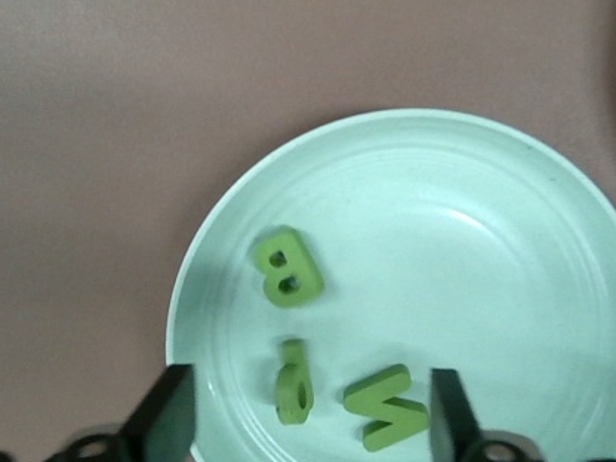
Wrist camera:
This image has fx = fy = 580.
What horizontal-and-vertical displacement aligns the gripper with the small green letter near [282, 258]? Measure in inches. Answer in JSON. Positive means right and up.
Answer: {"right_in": -1, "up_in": 1}
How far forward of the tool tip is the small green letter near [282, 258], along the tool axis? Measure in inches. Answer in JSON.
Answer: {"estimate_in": 3}
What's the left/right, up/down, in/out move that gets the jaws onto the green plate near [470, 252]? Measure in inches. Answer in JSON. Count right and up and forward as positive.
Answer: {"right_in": 2, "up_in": 1, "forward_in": 3}
